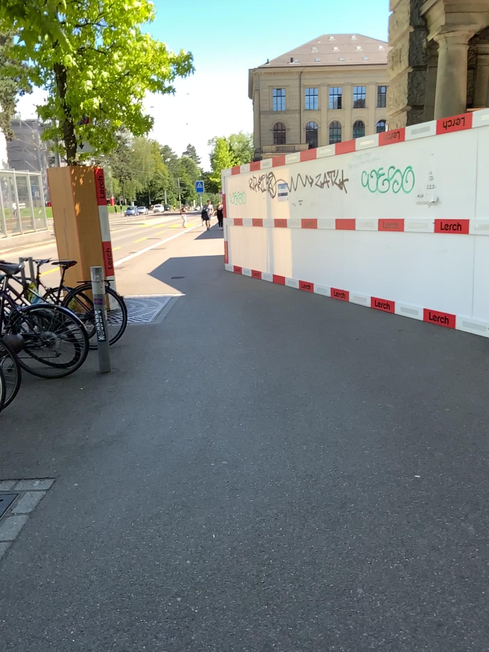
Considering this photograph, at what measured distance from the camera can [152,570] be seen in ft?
7.24

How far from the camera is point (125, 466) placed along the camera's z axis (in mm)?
3109

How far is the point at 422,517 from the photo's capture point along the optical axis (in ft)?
8.04

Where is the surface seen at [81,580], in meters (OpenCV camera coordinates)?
(-0.66, 1.03, 2.17)

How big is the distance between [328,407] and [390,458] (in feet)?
2.69

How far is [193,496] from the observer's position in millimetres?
2736

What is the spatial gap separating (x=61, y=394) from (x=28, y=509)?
5.40ft

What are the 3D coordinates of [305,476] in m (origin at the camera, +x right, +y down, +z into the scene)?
(0.32, 0.80, 2.87)

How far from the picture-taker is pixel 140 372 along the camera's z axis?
477 cm

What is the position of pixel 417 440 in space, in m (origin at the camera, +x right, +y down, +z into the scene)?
(1.02, 0.69, 3.21)

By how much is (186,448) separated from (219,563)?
1.12 metres

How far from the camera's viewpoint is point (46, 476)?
3.05 metres

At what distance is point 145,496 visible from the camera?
2.77 metres

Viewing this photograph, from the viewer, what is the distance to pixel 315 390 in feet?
13.6

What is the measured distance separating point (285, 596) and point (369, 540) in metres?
0.49

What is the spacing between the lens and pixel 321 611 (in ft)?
6.35

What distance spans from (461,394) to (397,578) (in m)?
2.10

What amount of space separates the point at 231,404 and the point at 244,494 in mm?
1235
